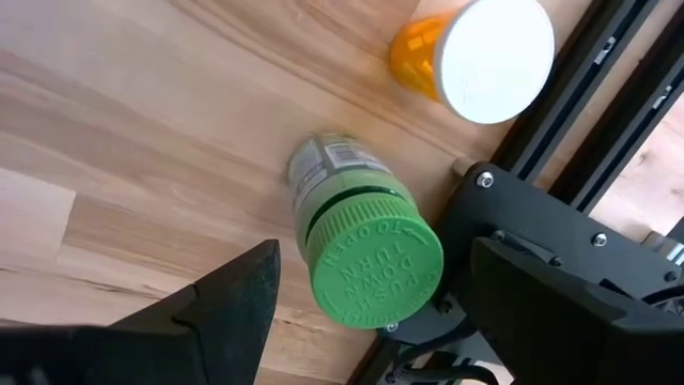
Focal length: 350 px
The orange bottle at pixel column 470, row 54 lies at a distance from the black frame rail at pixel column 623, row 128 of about 15 cm.
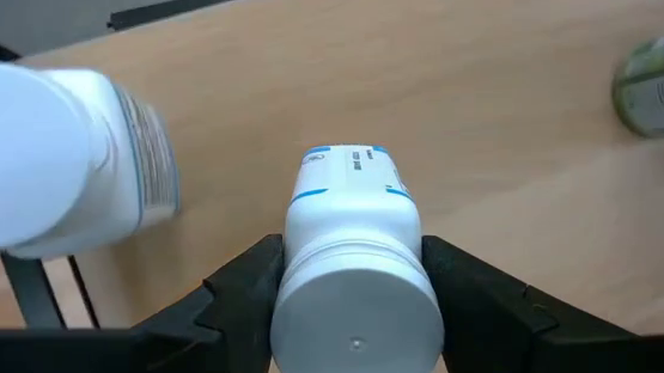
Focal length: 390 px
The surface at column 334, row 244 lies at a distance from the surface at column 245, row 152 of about 10 cm.
